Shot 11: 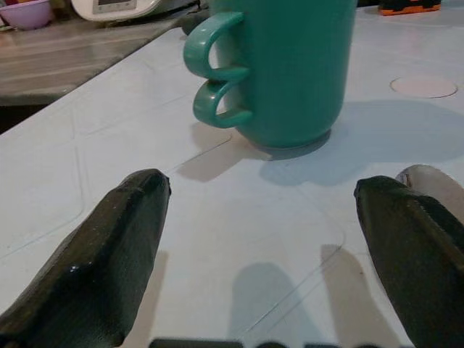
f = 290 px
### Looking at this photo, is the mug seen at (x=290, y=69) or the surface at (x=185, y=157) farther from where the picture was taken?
surface at (x=185, y=157)

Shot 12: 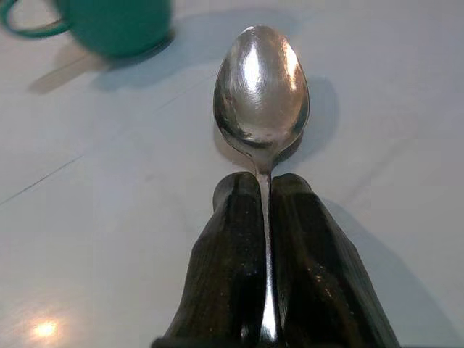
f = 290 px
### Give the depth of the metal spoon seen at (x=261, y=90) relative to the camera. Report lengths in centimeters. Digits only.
12.0

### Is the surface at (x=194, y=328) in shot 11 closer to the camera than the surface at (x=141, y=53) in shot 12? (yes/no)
yes

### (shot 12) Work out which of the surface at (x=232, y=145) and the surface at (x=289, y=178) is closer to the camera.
surface at (x=289, y=178)

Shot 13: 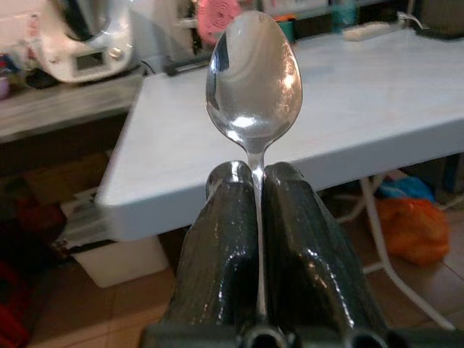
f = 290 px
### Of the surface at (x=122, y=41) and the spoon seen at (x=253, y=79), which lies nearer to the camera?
spoon seen at (x=253, y=79)

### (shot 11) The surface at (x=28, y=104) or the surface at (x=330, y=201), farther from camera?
surface at (x=28, y=104)

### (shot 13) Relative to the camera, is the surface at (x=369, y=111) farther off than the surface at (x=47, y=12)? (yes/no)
no

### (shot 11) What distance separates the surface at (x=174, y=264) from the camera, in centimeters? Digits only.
12.7

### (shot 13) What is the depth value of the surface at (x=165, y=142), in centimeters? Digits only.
37.6

